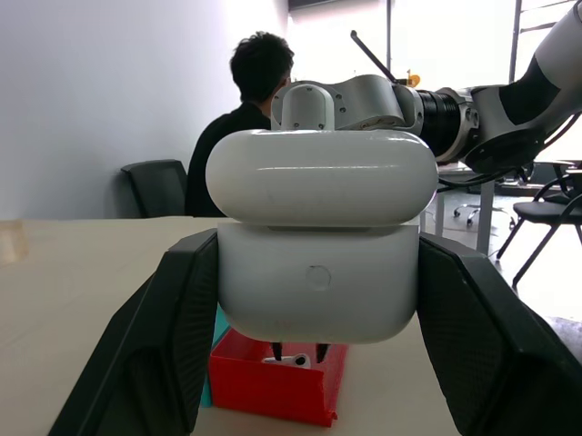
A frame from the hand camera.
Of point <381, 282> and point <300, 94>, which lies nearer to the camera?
point <381, 282>

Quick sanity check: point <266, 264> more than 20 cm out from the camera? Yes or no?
No

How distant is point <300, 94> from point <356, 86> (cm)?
5.0

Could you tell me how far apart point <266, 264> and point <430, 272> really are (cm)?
3.9

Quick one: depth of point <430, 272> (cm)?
8.5

